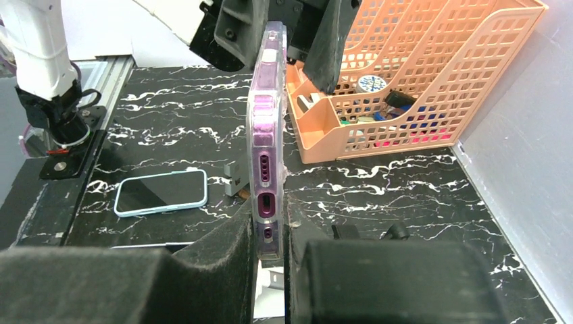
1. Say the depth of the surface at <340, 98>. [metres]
0.560 m
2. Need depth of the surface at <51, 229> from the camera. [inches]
18.6 in
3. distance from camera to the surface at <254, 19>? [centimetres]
19.2 cm
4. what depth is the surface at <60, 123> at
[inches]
20.7 in
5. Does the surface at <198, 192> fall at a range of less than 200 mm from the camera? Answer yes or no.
no
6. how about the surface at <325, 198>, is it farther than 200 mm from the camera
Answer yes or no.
yes
